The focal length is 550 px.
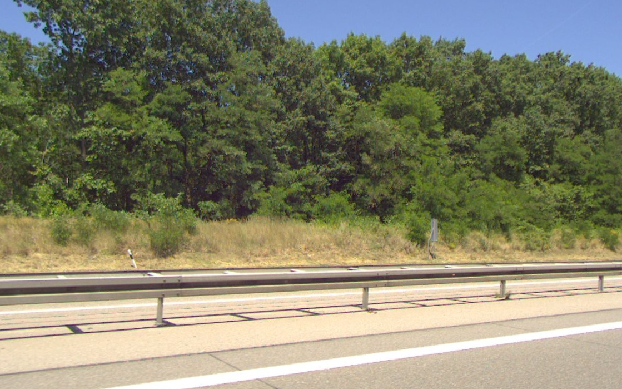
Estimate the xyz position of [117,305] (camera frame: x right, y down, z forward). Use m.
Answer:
(-3.59, 1.97, 9.77)

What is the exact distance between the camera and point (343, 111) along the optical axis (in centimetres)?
5278

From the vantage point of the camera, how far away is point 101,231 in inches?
1093

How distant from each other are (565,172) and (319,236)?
45.8m

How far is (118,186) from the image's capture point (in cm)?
3990

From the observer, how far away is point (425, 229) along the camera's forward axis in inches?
1687

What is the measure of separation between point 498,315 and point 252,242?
941 inches

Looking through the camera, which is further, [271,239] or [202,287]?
[271,239]

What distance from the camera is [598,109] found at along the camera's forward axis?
250ft

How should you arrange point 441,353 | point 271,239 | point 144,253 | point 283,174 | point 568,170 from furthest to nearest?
point 568,170 > point 283,174 > point 271,239 > point 144,253 > point 441,353

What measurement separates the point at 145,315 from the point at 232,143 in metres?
31.1

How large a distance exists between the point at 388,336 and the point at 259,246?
25609 millimetres

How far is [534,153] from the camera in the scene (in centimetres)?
7458

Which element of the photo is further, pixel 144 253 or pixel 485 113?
pixel 485 113

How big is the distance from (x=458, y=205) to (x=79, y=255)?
30.9 meters

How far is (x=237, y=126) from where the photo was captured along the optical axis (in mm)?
39812

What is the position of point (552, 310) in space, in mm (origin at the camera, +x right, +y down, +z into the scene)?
(4305, 2004, 10173)

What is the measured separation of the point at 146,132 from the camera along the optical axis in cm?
3726

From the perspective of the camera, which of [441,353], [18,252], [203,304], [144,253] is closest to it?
[441,353]

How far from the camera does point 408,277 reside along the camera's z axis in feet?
34.1

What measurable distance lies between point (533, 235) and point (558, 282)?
35430 mm

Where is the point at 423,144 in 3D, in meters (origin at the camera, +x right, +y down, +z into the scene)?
(10.61, -4.55, 53.74)

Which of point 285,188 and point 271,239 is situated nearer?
point 271,239
